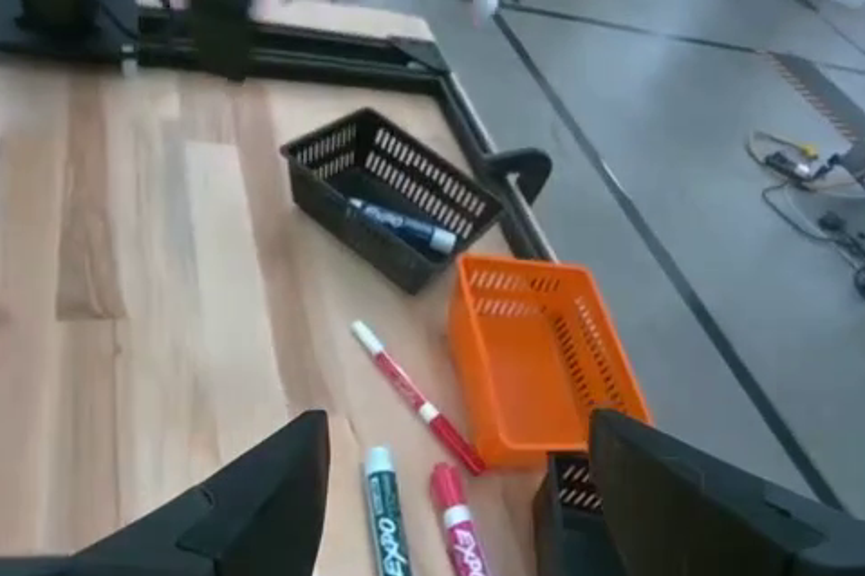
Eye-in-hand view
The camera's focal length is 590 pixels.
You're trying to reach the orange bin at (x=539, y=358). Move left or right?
Right.
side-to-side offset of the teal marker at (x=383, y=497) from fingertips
Left 0.9 inches.
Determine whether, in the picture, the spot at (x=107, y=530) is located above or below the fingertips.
Below.
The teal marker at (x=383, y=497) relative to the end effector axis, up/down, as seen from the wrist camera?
Down 6.1 inches.
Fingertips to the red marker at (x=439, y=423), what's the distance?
11.1 inches.
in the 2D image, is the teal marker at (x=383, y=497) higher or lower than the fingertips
Lower.
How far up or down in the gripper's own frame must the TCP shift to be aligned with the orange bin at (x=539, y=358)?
Down 5.0 inches.
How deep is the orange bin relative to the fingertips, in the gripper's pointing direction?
12.8 inches.
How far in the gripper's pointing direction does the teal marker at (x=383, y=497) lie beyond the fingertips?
7.3 inches.
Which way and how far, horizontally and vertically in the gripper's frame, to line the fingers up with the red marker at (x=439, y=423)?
Right 0.5 inches, down 5.5 inches.
